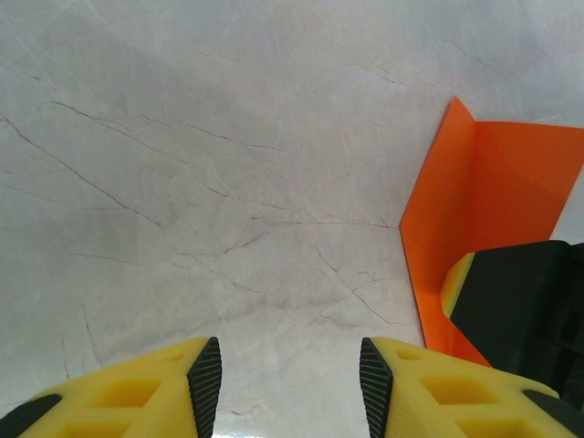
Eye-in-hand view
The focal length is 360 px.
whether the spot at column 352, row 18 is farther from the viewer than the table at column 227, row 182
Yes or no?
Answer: Yes.
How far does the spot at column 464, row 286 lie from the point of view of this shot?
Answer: 172 millimeters.
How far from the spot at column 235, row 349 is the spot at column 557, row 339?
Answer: 126 millimeters.
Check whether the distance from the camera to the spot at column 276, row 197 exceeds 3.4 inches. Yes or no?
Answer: Yes.
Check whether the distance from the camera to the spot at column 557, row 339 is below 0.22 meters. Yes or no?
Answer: Yes.
